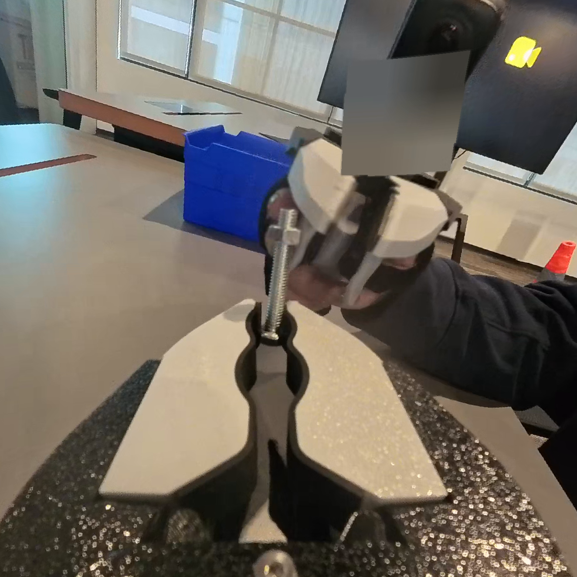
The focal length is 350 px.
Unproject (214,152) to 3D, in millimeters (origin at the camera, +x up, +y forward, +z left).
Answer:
(151, 423, 89)

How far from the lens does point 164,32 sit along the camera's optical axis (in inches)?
146.31

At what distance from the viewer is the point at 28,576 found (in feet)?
0.149

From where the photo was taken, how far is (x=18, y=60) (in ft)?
10.718

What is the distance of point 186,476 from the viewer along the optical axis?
0.202 ft

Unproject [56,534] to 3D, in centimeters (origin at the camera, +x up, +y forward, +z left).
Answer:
(-4.0, 5.1, 3.8)

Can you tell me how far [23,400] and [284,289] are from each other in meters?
0.162

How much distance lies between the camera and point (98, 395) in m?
0.190

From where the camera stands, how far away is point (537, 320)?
0.302 metres

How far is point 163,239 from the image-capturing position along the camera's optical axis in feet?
1.320

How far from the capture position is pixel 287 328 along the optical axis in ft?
0.380

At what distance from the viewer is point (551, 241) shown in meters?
4.067

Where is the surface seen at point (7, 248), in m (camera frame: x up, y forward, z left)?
(0.032, 0.297, 0.245)
